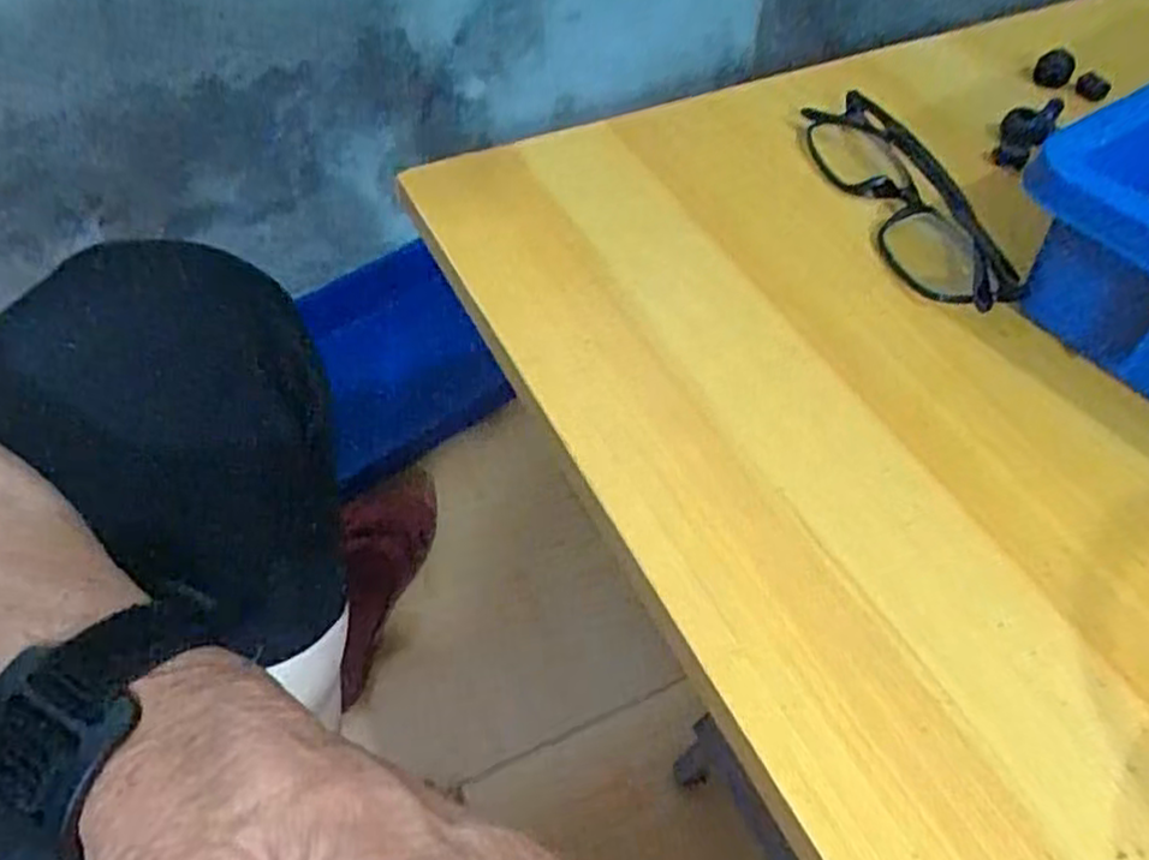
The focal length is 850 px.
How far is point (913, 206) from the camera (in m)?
0.335
